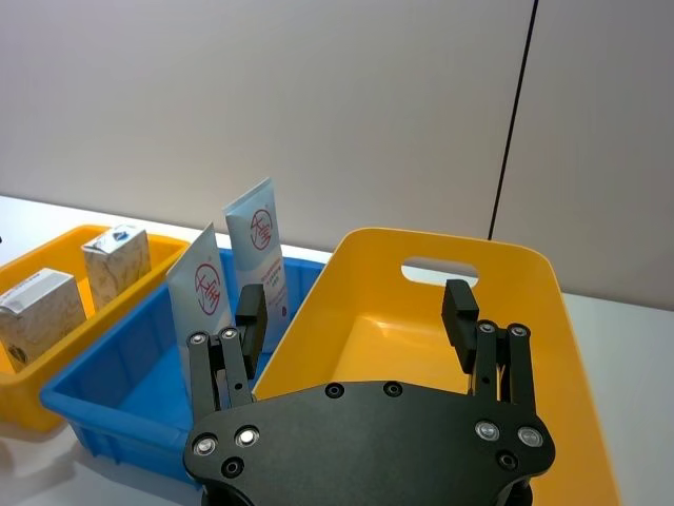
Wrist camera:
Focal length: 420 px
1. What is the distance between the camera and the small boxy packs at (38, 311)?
13.9 in.
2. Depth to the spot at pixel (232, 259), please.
19.7 in.
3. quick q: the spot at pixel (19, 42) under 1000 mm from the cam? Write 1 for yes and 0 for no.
1
